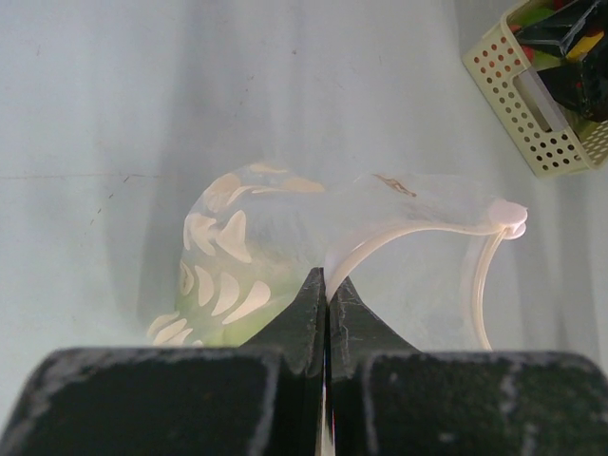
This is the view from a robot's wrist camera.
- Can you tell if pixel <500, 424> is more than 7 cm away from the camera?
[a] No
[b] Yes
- a
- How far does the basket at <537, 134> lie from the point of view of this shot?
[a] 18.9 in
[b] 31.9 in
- a
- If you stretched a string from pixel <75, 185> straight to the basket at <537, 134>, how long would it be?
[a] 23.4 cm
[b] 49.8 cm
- b
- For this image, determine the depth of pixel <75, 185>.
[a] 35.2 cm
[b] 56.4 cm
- a
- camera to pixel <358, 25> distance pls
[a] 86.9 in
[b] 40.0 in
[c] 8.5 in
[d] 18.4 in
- d
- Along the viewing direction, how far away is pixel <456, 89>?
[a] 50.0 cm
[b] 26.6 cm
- a
